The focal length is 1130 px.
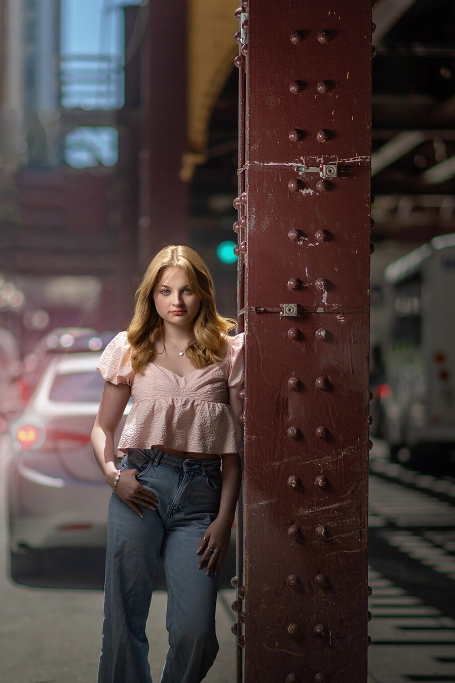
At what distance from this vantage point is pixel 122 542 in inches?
154

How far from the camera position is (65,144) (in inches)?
1206

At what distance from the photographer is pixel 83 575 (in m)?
8.10

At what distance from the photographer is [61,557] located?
8833mm

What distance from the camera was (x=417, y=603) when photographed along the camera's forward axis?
7.43 m

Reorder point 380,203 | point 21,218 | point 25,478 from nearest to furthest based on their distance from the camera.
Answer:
point 25,478 → point 380,203 → point 21,218

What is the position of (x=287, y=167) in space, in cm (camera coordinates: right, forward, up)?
(22, 409, 62)

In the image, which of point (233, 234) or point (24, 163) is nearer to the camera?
point (233, 234)

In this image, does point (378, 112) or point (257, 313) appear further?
point (378, 112)

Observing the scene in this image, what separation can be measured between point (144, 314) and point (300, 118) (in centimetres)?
90

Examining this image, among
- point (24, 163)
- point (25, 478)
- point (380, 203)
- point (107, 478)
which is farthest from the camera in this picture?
point (24, 163)

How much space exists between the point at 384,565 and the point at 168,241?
21.3ft

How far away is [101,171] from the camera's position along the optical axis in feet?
112

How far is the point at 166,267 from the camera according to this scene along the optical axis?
160 inches

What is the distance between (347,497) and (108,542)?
88cm

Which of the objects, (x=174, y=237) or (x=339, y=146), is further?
(x=174, y=237)

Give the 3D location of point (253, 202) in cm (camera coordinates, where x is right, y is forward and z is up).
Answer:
(9, 409, 50)

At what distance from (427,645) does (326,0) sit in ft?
12.4

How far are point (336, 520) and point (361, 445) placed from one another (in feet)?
0.94

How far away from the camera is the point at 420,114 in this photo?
1554 centimetres

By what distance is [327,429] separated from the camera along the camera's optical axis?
409 cm

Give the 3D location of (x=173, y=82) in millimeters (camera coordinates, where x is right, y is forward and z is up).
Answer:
(-670, 14135, 3203)

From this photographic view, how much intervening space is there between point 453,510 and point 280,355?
8.25 m
